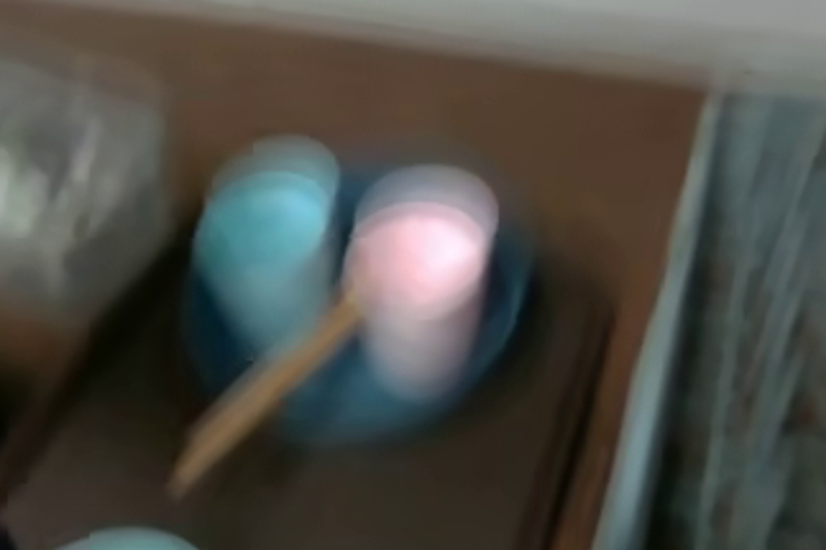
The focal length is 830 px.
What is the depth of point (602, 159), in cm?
60.4
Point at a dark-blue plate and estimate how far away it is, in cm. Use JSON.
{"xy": [341, 413], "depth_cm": 47.6}
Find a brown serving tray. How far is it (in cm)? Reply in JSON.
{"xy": [374, 541], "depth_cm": 42.5}
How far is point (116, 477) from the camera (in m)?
0.46
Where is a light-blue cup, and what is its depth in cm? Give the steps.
Pixel: (267, 234)
Endpoints: (195, 244), (336, 244)
Apparent span = 336 − 195 = 141 px
Physical span ≈ 8.3 cm
Distance from the camera = focal length × physical span / apparent span = 830 × 8.3 / 141 = 48.9 cm
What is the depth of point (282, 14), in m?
0.78
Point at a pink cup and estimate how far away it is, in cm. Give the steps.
Pixel: (425, 221)
Endpoints: (348, 266), (482, 291)
Apparent span = √((482 − 348)² + (291 − 266)²) = 136 px
Physical span ≈ 7.1 cm
Distance from the camera = focal length × physical span / apparent span = 830 × 7.1 / 136 = 43.3 cm
